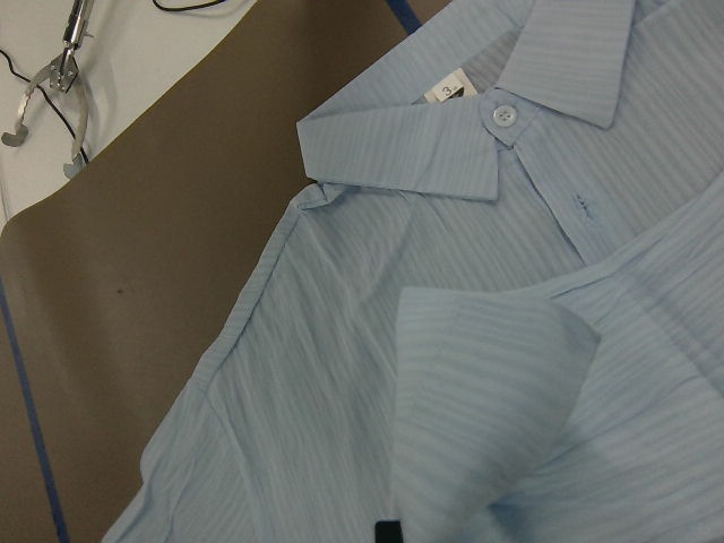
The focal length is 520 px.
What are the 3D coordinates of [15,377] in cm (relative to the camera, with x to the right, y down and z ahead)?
(-28.3, 8.7, 42.4)

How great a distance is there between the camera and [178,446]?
346mm

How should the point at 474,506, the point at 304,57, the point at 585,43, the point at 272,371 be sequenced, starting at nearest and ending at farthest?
the point at 474,506, the point at 585,43, the point at 272,371, the point at 304,57

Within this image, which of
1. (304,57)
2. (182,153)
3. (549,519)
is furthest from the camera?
(182,153)

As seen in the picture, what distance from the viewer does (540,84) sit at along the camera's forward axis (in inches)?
11.11

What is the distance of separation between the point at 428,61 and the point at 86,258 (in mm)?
297

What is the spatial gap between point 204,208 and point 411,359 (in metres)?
0.23

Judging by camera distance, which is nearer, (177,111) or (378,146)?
(378,146)

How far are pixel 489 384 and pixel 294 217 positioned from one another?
0.19m

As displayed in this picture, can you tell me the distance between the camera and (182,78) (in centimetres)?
39.5

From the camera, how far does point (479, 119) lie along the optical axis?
0.29 metres

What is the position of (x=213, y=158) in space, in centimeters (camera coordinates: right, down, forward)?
(-10.6, -7.9, 37.1)

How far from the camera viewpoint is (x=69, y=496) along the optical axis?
1.245 ft

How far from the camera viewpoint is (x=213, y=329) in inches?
13.71

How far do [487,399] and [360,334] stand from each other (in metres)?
0.13

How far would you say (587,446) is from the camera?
0.806ft

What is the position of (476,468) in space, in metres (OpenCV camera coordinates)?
(0.037, 0.065, 0.172)

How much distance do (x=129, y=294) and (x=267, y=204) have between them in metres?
0.13

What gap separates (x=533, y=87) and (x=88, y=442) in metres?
0.38

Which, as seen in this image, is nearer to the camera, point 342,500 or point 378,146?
point 342,500

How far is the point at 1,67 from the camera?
2.264 ft

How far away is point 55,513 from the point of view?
382mm

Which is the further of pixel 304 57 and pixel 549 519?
pixel 304 57
